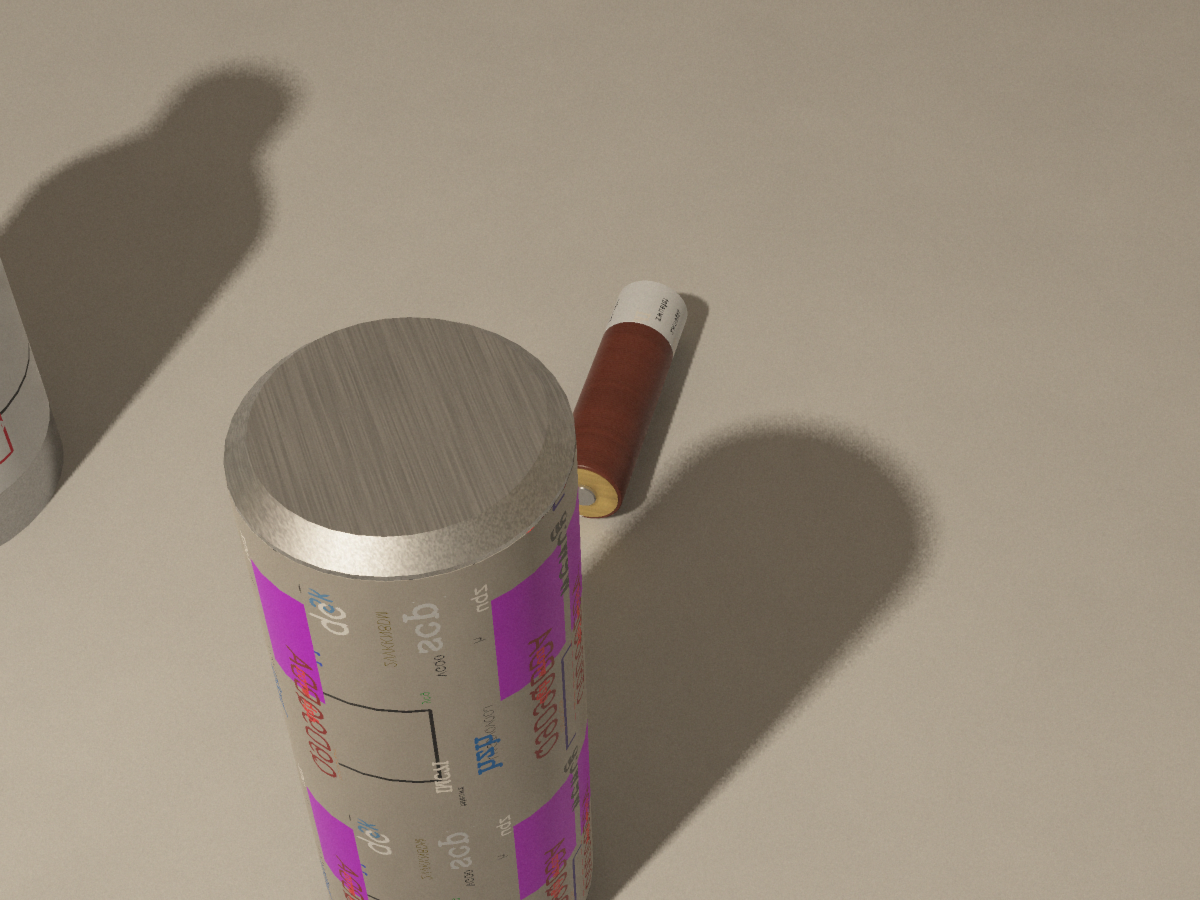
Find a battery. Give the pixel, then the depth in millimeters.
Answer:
(624, 392), 445 millimeters

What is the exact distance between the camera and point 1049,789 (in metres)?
0.390

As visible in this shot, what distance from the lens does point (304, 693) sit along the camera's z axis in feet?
0.974

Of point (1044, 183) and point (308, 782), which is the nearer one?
point (308, 782)

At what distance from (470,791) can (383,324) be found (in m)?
0.078

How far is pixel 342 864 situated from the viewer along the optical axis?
0.337 metres

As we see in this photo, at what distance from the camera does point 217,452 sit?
459mm

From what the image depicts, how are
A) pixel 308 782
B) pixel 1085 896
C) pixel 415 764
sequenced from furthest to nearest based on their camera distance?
pixel 1085 896, pixel 308 782, pixel 415 764

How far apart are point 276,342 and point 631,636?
0.132m

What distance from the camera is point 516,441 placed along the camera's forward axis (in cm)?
27.7

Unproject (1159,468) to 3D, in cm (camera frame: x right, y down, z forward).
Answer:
(13.4, 0.4, 45.0)

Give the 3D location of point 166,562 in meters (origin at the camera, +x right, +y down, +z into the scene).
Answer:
(-0.101, 0.026, 0.435)

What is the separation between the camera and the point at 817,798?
390mm

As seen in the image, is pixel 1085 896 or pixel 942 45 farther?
pixel 942 45

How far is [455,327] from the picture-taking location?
293mm

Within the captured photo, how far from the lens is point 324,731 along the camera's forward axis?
0.302m

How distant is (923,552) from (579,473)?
0.268 ft
